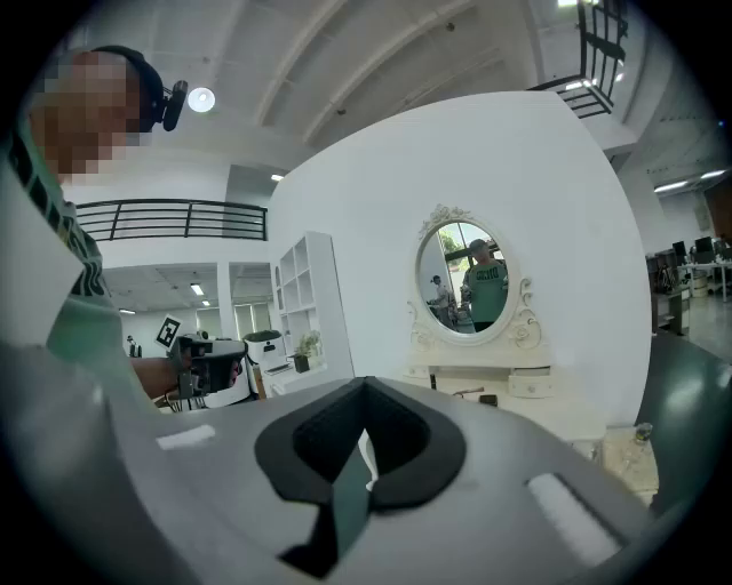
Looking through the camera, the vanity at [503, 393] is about 0.48 metres away.
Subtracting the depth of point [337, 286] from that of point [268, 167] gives 1.98 metres.
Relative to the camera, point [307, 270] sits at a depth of 1.40 metres.
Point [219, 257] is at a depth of 2.51 metres.
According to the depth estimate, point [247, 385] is 1.91 metres from the camera.
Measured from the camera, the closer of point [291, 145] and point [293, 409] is point [293, 409].
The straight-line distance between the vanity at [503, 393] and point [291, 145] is 5.91 metres.
